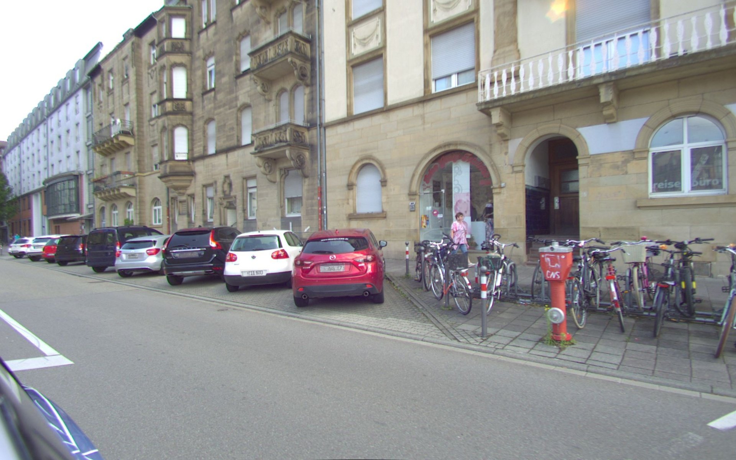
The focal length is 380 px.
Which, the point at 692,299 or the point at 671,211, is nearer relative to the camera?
the point at 692,299

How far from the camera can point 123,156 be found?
2976 centimetres

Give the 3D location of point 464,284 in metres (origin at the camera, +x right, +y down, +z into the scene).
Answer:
(1.60, 0.85, 5.98)

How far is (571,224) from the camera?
1242cm

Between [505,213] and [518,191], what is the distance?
70 cm

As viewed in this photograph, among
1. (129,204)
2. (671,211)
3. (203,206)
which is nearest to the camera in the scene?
(671,211)

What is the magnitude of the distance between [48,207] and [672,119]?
2213 inches

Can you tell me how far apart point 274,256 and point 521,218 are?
683 cm

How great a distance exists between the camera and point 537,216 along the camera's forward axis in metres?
13.1

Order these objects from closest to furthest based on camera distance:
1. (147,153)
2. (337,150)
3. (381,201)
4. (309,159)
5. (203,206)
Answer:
(381,201) → (337,150) → (309,159) → (203,206) → (147,153)

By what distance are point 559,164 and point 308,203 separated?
9695mm

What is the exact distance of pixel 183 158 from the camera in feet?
86.2

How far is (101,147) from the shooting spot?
30035 millimetres

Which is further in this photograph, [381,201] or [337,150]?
[337,150]

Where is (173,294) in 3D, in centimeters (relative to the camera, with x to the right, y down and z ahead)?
(-498, 170, 1009)

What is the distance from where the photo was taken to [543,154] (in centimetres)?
1234

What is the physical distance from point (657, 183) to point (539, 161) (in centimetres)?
343

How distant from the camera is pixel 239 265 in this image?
9.14m

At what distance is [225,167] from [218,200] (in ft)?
6.09

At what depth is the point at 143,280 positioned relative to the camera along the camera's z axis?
43.3ft

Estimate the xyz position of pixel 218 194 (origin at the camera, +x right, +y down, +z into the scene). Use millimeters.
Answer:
(-7984, -1843, 21258)

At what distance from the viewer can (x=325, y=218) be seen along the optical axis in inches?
622

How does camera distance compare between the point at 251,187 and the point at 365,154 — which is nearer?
the point at 365,154
